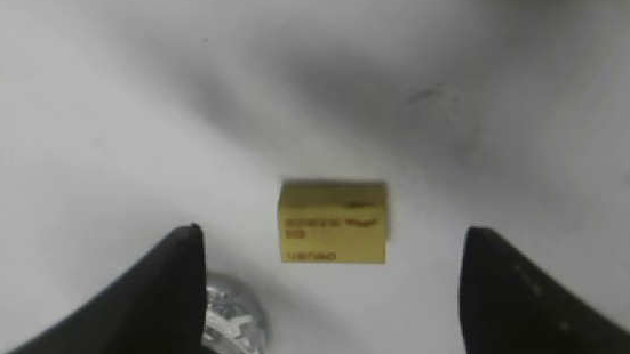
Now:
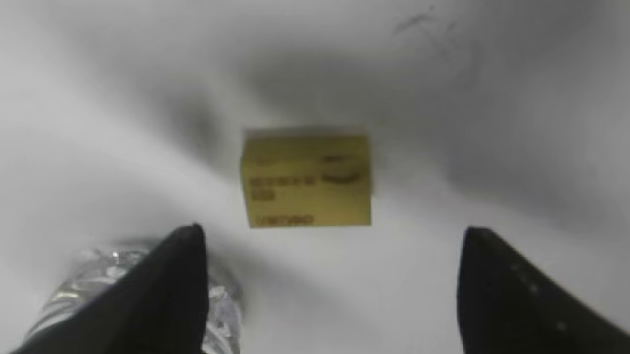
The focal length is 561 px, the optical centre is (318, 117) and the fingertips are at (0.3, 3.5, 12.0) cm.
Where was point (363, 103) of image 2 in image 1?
[382, 159]
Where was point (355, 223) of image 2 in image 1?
[371, 261]
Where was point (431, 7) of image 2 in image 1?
[438, 84]
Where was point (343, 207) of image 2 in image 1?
[361, 246]
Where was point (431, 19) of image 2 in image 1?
[439, 94]
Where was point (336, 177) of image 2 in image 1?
[357, 221]
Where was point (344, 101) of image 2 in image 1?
[367, 156]
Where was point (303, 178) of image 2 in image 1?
[329, 221]
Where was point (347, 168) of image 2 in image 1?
[367, 213]
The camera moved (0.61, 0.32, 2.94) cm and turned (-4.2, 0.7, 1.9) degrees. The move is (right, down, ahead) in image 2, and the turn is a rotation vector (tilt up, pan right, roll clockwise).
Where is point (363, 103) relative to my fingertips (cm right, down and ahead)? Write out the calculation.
Match in image 1: (382, 159)
Lens distortion: small
Without the rotation = (382, 159) rotated by (4.2, -0.7, -1.9) degrees = (376, 116)
Shift in x = 376 − 363 = 13 px
Pixels from centre = 376 − 318 = 58 px
Depth = (focal length × move right − pixels from centre × move ahead) / shift = (561 × 0.61 − 58 × 2.94) / 13 = (342.21 − 170.52) / 13 = 171.69 / 13 = 13.2 cm
Right of the camera = (x − centre x) × depth / focal length = (363 − 318) × 13.2 / 561 = 1.1 cm
Down from the camera = (y − centre y) × depth / focal length = (103 − 117) × 13.2 / 561 = -0.3 cm
From the fingertips = (right, down, depth) − fingertips = (1.1, -0.3, 13.2) − (0.3, 3.5, 12.0) = (0.8, -3.8, 1.2) cm
Between the fingers? no
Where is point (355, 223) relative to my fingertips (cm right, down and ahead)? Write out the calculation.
Match in image 1: (371, 261)
Lens distortion: small, but the point shifts too little to triangulate reliably
Depth by eye ≈ 14.6 cm
Right of the camera = (x − centre x) × depth / focal length = (355 − 318) × 14.6 / 561 = 1.0 cm
Down from the camera = (y − centre y) × depth / focal length = (223 − 117) × 14.6 / 561 = 2.8 cm
From the fingertips = (right, down, depth) − fingertips = (1.0, 2.8, 14.6) − (0.3, 3.5, 12.0) = (0.7, -0.7, 2.6) cm
Between the fingers? no
